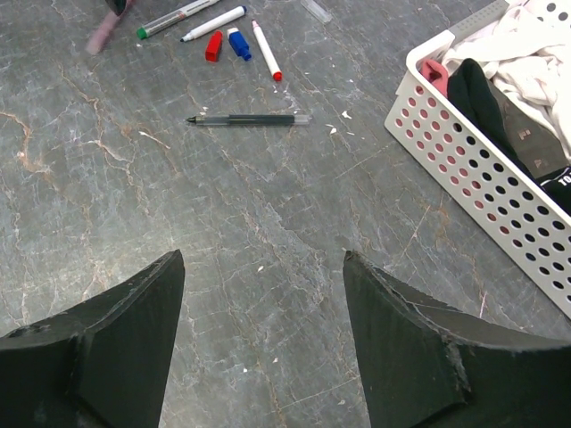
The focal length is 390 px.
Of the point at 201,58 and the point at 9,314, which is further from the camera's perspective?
the point at 201,58

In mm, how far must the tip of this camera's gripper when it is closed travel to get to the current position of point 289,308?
172

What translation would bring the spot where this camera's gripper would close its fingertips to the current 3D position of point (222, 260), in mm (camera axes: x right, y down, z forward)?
(-44, 22, 168)

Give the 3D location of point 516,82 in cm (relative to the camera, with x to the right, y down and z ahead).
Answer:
(19.2, -11.0, 33.0)

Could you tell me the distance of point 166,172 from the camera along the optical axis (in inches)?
13.44

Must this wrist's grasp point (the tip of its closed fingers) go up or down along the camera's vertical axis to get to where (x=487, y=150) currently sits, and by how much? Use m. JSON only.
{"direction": "up", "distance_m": 0.066}

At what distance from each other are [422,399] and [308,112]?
13.55 inches

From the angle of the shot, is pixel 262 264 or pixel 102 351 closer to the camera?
pixel 102 351

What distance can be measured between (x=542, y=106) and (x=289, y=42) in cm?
25.1

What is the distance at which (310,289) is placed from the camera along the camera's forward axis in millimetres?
319

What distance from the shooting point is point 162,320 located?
11.7 centimetres

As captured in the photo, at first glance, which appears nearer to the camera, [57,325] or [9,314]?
[57,325]

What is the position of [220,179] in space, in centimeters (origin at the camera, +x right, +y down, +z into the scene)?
(-5.9, -3.1, 34.7)

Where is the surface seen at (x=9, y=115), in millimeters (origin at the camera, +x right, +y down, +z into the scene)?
(-255, -91, 341)

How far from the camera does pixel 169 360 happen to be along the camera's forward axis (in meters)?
0.126

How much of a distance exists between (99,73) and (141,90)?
47 millimetres

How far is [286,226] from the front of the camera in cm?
33.8

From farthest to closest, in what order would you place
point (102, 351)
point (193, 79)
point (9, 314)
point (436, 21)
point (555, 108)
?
point (436, 21) → point (193, 79) → point (555, 108) → point (9, 314) → point (102, 351)

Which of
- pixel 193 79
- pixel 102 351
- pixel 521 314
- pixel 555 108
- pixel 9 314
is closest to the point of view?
pixel 102 351

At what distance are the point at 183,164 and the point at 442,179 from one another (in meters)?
0.240

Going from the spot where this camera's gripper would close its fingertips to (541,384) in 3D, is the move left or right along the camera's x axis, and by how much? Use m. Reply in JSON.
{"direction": "right", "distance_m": 0.039}

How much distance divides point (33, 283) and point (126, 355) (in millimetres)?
256

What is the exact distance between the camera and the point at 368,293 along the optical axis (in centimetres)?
11.4

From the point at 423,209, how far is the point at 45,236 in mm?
330

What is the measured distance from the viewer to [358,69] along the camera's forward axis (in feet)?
1.386

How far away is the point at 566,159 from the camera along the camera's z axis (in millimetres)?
303

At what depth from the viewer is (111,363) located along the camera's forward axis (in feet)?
0.261
